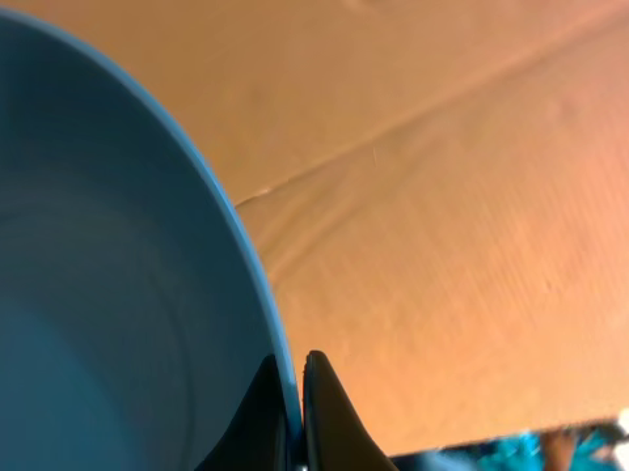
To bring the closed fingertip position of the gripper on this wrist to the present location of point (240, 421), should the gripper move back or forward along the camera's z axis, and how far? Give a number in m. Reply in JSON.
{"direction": "back", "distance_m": 0.028}

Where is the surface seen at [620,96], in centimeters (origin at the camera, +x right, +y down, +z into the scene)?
(22.8, -10.5, 33.2)

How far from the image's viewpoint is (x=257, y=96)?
0.360 metres

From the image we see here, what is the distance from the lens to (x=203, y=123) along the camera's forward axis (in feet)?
1.242

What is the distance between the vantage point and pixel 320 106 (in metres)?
0.358

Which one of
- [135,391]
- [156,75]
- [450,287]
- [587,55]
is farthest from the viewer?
[450,287]

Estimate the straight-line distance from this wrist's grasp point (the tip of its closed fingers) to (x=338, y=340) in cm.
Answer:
39.5

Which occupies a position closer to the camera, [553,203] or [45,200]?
[45,200]

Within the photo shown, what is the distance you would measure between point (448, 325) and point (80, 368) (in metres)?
0.377

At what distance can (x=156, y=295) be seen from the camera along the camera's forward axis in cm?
14.0

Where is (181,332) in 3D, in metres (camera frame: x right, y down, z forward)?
(-0.044, 0.032, 0.138)

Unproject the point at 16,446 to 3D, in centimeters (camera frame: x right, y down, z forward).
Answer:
(-10.5, 7.5, 14.1)

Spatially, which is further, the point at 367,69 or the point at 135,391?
the point at 367,69

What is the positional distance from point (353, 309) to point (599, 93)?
282 mm

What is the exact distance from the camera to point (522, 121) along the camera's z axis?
347mm

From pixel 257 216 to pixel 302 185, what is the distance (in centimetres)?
5.7

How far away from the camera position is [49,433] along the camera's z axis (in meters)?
0.141

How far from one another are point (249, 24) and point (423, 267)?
268 mm

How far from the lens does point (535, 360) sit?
45.2 cm

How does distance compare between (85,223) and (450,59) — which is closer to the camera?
(85,223)

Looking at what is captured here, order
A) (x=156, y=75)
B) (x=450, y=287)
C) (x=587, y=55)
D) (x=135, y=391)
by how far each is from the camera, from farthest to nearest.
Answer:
1. (x=450, y=287)
2. (x=156, y=75)
3. (x=587, y=55)
4. (x=135, y=391)

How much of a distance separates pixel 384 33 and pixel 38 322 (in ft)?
0.986

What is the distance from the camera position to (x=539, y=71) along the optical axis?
32.9cm

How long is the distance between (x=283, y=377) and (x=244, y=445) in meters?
0.023

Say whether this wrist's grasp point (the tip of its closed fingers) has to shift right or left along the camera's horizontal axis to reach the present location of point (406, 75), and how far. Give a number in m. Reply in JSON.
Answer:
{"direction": "right", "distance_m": 0.079}

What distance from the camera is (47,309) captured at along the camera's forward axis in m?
0.144

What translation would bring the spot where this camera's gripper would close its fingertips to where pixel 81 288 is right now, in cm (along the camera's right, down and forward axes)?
(-7.4, -1.6, 4.8)
